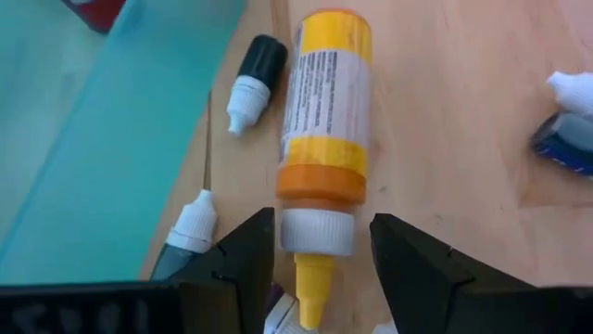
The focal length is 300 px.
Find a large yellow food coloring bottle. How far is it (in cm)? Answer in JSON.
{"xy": [323, 110], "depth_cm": 10.8}
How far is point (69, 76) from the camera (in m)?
0.167
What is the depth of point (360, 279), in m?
0.121
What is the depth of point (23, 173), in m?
0.152
